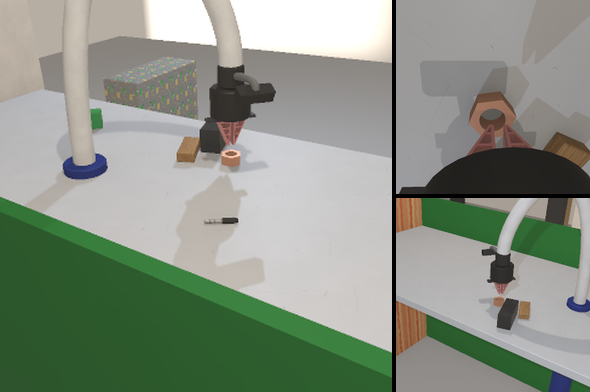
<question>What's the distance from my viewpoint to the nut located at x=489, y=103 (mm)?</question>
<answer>154 millimeters.</answer>
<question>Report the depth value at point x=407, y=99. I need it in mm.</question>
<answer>169 millimeters.</answer>
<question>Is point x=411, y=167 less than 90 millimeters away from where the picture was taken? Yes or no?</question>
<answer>No.</answer>
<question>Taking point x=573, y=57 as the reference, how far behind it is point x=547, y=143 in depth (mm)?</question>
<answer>39 millimeters.</answer>
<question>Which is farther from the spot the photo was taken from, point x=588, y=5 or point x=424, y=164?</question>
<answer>Point x=424, y=164.</answer>
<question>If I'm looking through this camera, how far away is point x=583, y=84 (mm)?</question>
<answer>175 millimeters.</answer>
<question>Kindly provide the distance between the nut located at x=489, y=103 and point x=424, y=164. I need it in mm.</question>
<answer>118 millimeters.</answer>
